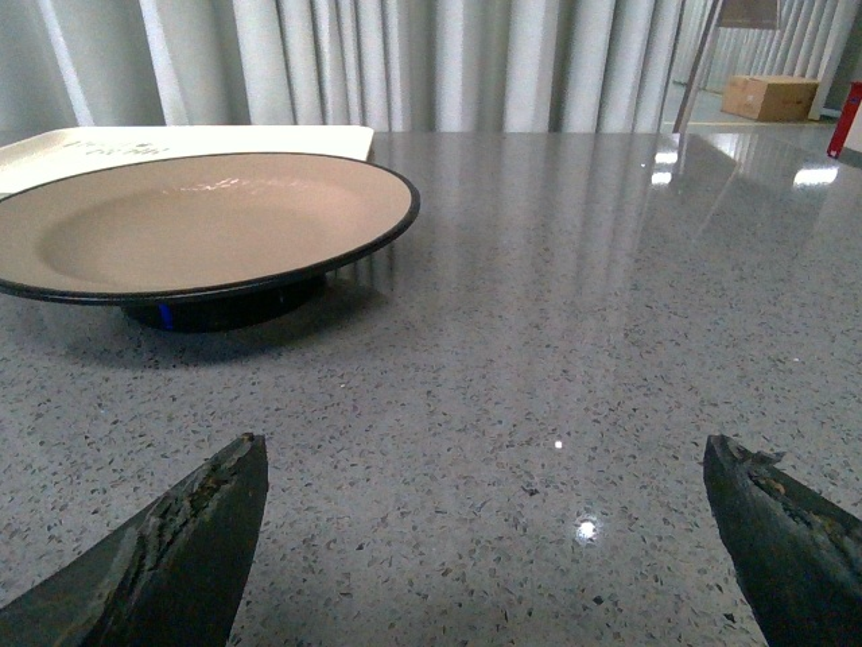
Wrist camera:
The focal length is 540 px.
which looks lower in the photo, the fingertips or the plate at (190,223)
The fingertips
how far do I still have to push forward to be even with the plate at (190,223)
24.6 cm
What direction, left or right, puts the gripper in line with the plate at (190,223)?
Left
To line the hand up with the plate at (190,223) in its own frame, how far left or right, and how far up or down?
Left 15.9 cm and down 3.9 cm
